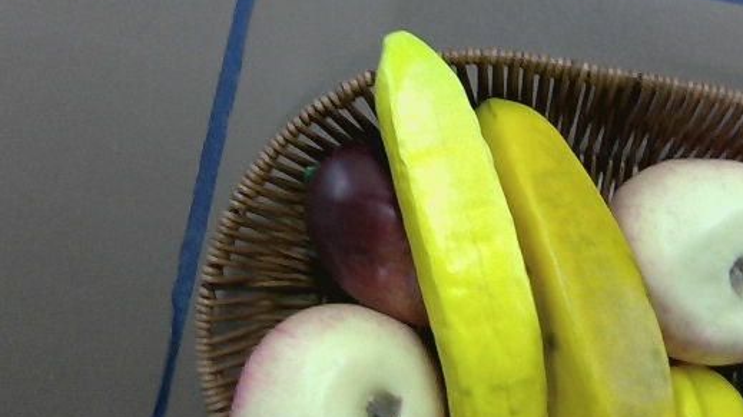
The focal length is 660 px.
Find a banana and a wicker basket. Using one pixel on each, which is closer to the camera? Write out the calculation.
Banana: pixel (476, 288), depth ≈ 21.6 cm
Wicker basket: pixel (624, 121), depth ≈ 28.5 cm
Comparison: 21.6 < 28.5
Answer: banana
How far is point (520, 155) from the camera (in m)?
0.247
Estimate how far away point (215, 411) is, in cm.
27.3
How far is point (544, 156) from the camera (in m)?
0.249
